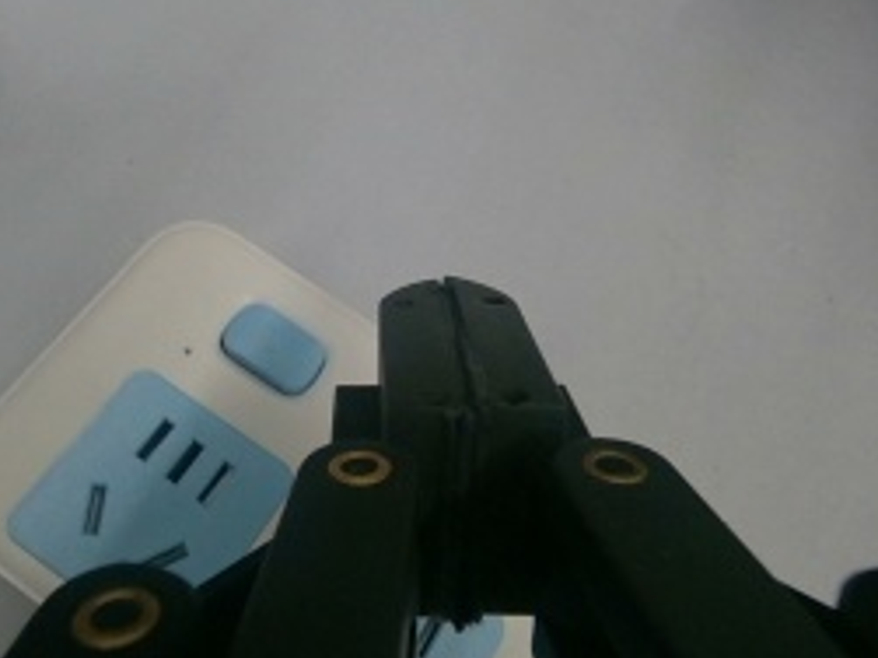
Prompt: Looking at this photo, what's the depth of the socket at (162, 491)?
Response: About 12.8cm from the camera.

Prompt: To grasp the blue button at (271, 344), what opening width is needed?
Response: 1.2cm wide.

Prompt: So how long's the blue button at (271, 344)?
Response: 1.9cm.

